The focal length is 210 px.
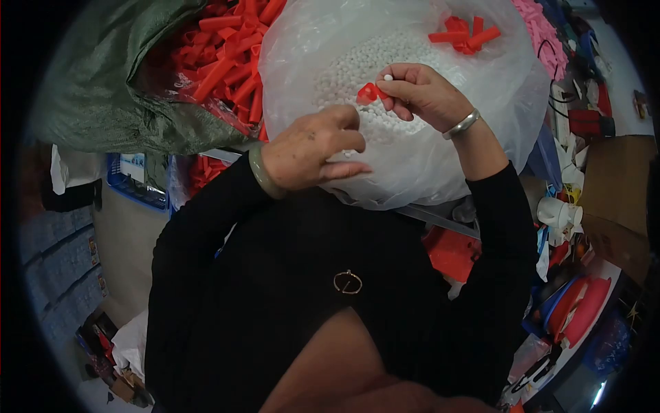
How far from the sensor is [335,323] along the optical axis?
16.1 centimetres

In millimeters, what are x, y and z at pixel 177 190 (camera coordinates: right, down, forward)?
(-700, -68, 705)

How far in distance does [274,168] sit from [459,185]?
280 mm

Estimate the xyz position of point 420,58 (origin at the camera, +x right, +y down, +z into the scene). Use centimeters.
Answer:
(15.9, -29.6, 32.6)

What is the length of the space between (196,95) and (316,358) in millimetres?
394

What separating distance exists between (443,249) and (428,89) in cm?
61.7

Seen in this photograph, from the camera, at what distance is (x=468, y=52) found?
29.6 cm

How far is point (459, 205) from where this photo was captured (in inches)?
17.12

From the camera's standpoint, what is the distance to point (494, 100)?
23.1 cm

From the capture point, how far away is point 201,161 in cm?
79.1

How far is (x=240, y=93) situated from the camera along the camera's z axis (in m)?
0.303

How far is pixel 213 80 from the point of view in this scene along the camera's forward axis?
0.826 feet

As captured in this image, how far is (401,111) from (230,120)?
10.75 inches

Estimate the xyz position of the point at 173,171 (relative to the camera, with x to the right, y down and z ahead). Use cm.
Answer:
(-69.5, -14.4, 66.8)

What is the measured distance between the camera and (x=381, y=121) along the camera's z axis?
1.212 ft

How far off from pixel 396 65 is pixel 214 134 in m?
0.300

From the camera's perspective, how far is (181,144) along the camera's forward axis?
11.17 inches

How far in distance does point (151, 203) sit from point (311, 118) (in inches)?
42.51
